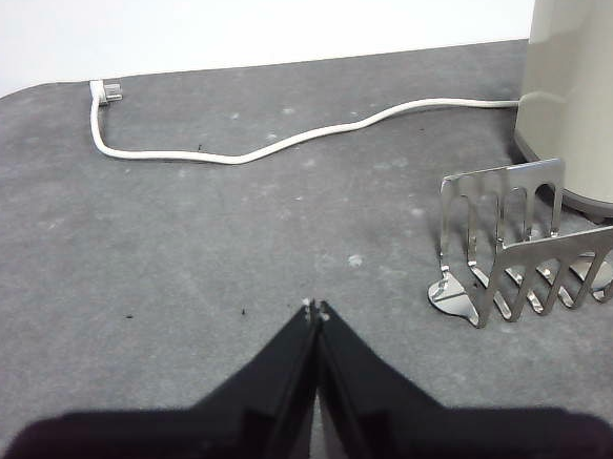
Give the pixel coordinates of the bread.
not found
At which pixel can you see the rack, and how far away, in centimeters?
(529,245), 22.5 cm
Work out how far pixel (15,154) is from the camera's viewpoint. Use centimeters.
53.2 cm
